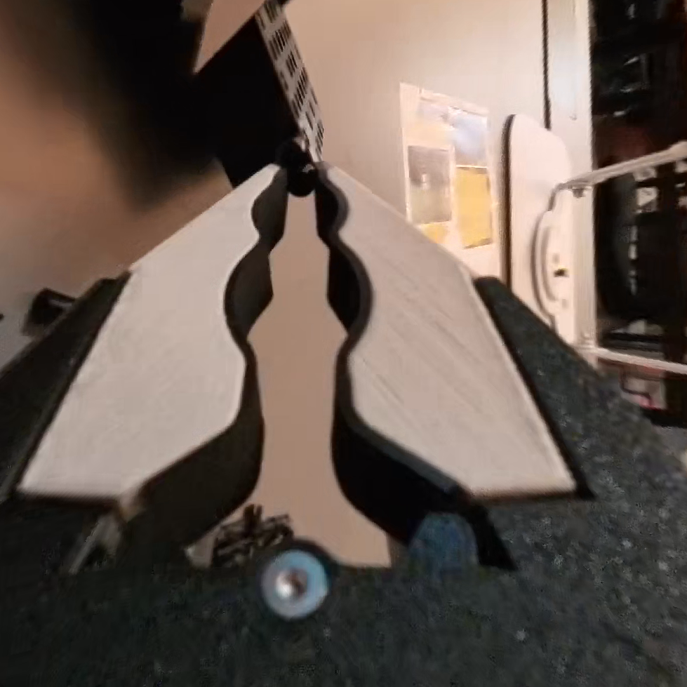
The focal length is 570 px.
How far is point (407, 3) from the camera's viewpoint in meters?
0.273

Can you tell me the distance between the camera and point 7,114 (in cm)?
12.4

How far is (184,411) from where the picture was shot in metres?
0.075

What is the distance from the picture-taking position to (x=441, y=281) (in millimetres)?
97

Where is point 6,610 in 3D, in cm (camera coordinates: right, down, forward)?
(-3.2, 2.4, 5.8)

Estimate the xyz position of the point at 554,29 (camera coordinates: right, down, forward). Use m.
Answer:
(0.197, -0.297, 0.489)

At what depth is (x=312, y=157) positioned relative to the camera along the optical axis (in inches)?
5.73

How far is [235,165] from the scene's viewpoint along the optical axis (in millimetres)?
144

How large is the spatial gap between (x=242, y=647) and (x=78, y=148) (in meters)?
0.131

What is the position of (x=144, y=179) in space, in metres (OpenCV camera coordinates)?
(-0.059, -0.050, 0.158)

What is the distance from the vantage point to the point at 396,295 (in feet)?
0.307

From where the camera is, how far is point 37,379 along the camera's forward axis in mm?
77

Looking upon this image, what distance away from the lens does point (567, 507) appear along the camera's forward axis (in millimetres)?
70

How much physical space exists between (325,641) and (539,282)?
0.427 m
